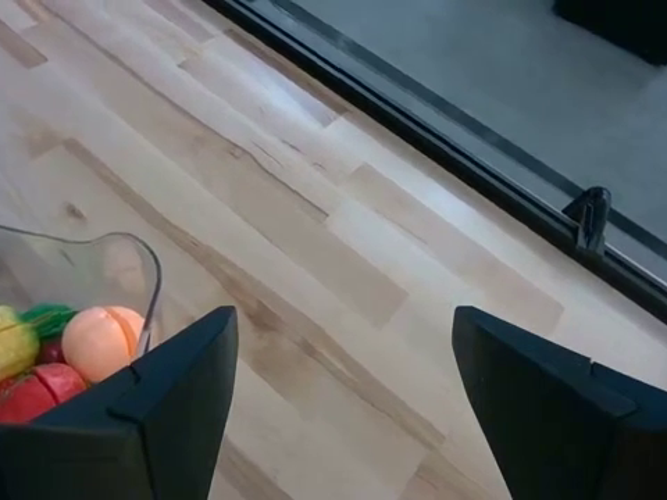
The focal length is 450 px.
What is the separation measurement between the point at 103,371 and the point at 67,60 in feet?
1.116

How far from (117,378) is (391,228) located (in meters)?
0.354

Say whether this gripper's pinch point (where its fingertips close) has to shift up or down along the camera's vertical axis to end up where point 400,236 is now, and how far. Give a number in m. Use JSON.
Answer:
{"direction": "up", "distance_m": 0.030}

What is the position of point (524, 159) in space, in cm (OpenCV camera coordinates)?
(73.6, -35.2, 177.4)

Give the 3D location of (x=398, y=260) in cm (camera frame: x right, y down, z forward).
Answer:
(5.5, 0.9, 39.4)

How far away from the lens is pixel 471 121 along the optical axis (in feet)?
6.013

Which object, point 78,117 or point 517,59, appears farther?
point 517,59

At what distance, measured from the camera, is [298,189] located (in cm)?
41.2

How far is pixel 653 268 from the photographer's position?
1608 mm

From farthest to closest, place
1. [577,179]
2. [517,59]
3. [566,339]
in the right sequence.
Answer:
[517,59] > [577,179] > [566,339]

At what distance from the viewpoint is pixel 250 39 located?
0.503 meters

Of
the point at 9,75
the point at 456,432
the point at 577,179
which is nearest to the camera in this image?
the point at 456,432

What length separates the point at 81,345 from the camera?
269 mm

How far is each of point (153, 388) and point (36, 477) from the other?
0.029m

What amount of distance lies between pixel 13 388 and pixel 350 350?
0.710ft

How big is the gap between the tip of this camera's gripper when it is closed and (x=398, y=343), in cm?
25.7

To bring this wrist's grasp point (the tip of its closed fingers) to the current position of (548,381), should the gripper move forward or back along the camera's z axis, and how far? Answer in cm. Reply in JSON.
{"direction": "back", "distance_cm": 3.3}

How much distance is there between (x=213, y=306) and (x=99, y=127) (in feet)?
0.685

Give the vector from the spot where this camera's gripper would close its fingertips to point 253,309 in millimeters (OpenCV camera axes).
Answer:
(-68, 27, 238)

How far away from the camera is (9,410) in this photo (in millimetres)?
233

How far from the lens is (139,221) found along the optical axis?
0.366 m

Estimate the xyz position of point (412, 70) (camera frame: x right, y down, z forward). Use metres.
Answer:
(0.332, -0.764, 1.933)

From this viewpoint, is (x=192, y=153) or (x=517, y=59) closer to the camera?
(x=192, y=153)

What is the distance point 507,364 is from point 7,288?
35.8 centimetres

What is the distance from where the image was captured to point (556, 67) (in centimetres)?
211.7

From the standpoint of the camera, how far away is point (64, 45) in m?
0.450
